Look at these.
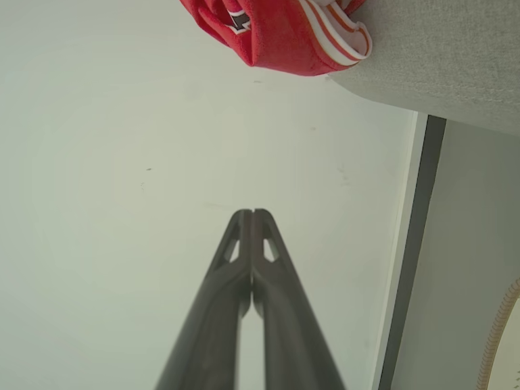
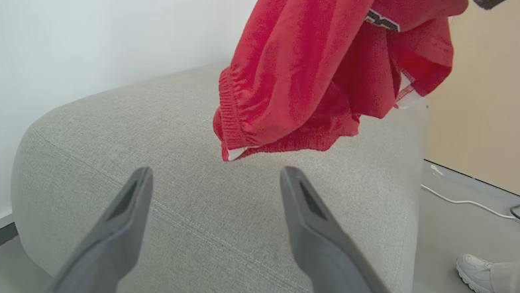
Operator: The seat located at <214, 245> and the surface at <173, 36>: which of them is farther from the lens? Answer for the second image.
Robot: The surface at <173, 36>.
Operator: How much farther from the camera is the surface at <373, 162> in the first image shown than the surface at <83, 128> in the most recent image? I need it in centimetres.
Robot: 26.3 cm.
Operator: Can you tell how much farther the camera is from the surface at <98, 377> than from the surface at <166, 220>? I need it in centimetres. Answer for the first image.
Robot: 14.4 cm.
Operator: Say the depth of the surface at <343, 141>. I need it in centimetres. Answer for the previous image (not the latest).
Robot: 64.7 cm.
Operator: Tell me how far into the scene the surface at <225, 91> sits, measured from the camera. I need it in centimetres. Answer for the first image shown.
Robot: 58.9 cm.
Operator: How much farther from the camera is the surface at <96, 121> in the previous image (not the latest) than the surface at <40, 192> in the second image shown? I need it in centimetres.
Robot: 19.7 cm.
